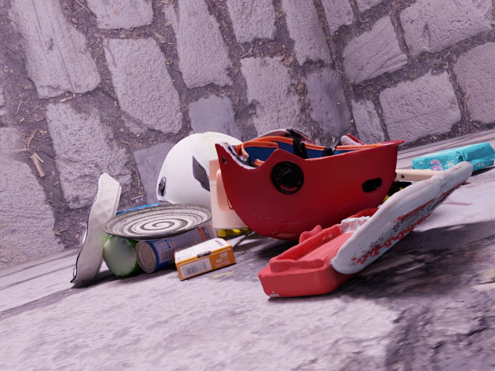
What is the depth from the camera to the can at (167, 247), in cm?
78.0
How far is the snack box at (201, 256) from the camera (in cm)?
67.3
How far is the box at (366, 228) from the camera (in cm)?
42.5
